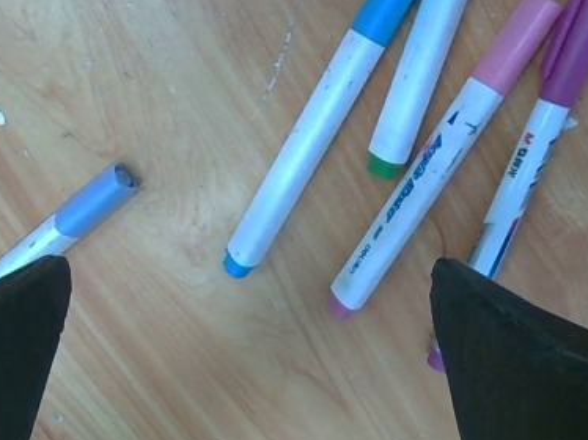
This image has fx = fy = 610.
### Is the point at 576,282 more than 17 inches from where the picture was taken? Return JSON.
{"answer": false}

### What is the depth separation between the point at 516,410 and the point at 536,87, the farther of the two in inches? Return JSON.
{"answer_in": 3.6}

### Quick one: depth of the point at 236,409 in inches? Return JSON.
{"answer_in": 9.7}

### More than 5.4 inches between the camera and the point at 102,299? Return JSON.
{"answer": true}

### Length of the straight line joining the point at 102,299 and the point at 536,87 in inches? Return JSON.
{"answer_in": 6.8}

